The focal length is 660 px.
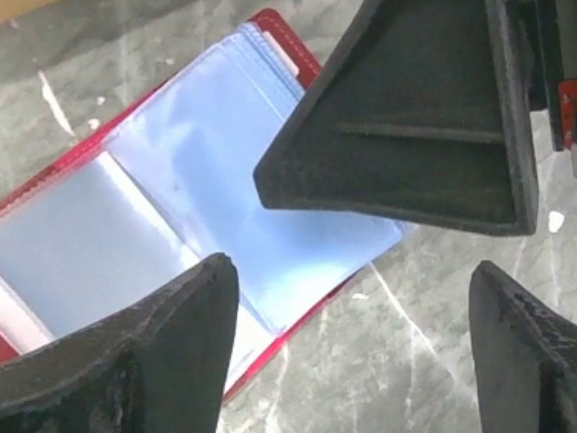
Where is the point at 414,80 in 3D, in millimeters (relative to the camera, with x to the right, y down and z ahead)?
(30, -32, 152)

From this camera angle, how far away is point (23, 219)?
0.794 ft

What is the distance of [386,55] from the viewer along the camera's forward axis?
152 mm

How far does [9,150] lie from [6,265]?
0.130 ft

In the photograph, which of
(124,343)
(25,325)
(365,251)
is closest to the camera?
(124,343)

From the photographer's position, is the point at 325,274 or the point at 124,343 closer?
the point at 124,343

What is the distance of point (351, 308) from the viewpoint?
27.1 cm

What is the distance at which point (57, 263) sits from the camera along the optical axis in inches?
9.62

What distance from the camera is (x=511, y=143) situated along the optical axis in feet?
0.45

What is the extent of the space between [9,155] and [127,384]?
176 millimetres

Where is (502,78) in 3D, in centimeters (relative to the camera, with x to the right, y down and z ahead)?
(4.4, -2.8, 13.1)

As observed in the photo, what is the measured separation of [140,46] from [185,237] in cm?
7.3

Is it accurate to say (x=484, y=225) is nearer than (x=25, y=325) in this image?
Yes

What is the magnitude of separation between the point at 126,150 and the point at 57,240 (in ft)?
0.13

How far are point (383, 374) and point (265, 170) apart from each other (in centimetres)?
12.9

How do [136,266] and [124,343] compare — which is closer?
[124,343]

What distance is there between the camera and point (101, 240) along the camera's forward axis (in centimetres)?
24.8

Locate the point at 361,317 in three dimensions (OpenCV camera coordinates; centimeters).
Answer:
(3.1, 4.1, 27.2)

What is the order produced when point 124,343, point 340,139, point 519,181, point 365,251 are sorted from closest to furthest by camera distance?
point 124,343
point 519,181
point 340,139
point 365,251

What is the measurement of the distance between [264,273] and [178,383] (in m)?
0.15

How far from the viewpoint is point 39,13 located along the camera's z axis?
245 mm

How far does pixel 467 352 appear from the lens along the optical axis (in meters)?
0.28

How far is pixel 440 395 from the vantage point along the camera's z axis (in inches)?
11.00
